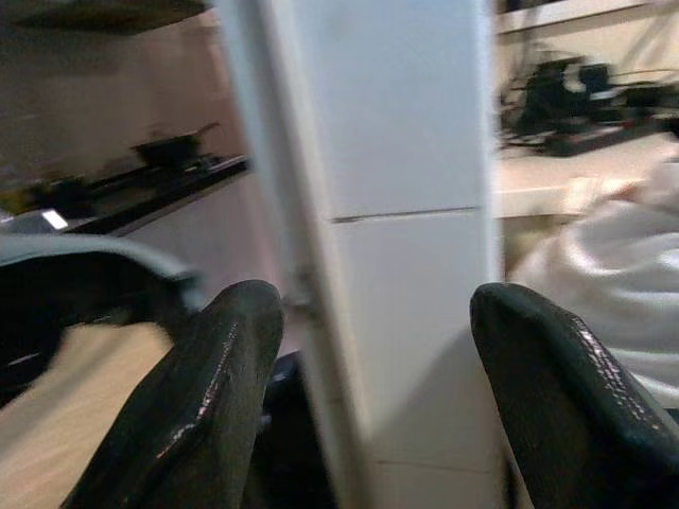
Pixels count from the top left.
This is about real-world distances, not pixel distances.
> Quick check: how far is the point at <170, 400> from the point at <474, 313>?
7.1 centimeters
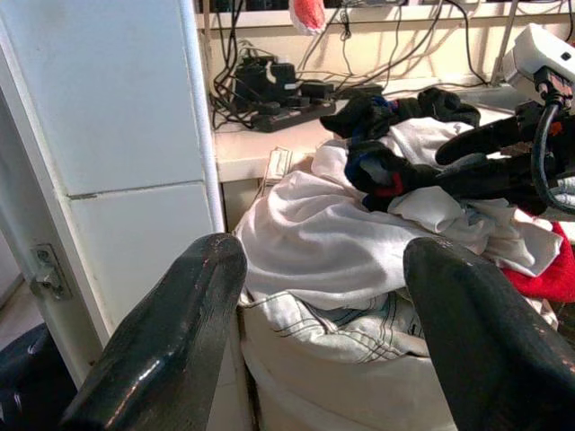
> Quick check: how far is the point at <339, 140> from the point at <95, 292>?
30.7 centimeters
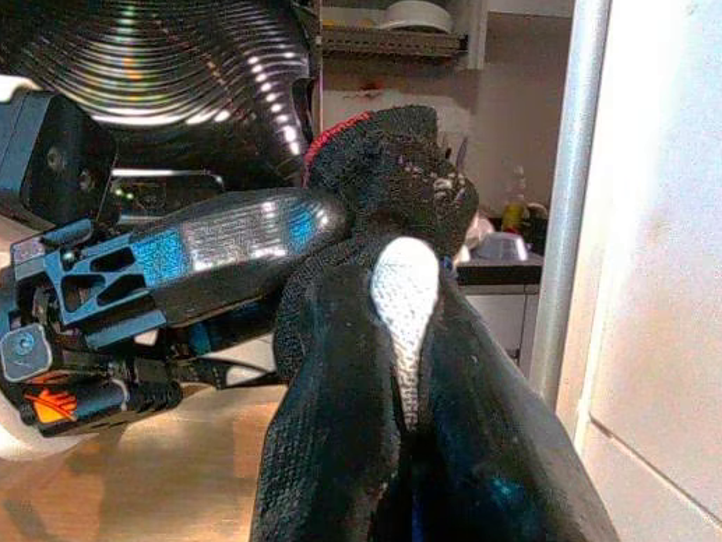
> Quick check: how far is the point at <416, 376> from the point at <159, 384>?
11.2 centimeters
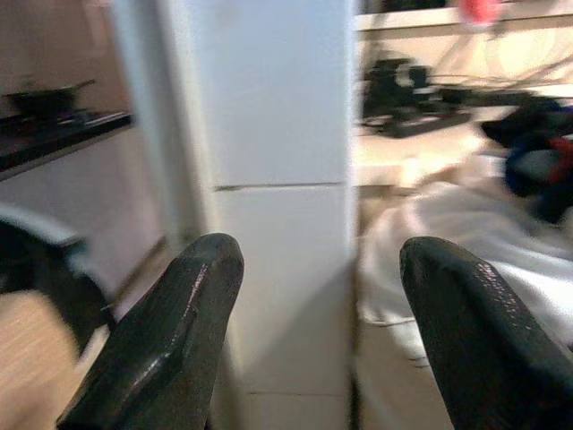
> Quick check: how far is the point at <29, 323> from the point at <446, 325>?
23.8 centimeters
